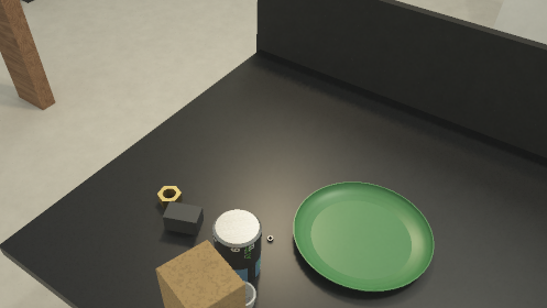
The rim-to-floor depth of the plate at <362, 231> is 1.7 cm.
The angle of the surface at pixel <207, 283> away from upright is 90°.
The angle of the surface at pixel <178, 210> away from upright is 90°.
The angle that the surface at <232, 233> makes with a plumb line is 90°.
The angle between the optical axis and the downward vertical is 48°.
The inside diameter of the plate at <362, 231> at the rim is 23.6 cm.
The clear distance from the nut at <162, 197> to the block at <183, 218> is 1.3 cm.
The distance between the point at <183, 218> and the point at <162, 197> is 7.8 cm.
